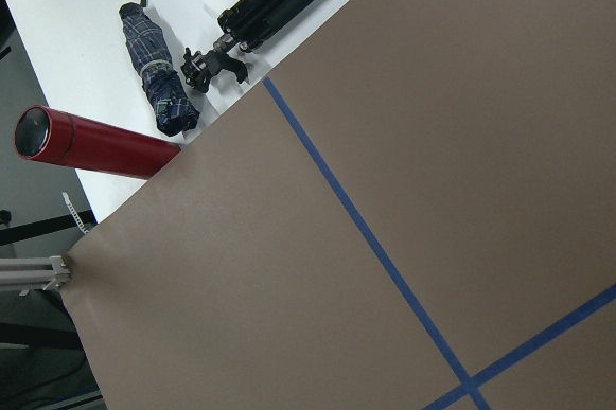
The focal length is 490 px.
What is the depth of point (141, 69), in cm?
75.4
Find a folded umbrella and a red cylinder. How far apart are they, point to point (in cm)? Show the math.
Folded umbrella: at (163, 76), depth ≈ 73.6 cm
Red cylinder: at (90, 145), depth ≈ 60.4 cm
Difference in the image plane ≈ 11.5 cm
Depth difference = 73.6 - 60.4 = 13.2 cm
Total distance = √(difference in the image plane² + depth difference²) = √(11.5² + 13.2²) = 17.5 cm
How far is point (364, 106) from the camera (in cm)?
54.5
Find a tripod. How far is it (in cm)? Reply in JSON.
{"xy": [276, 2], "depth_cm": 69.1}
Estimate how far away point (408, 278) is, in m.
0.50
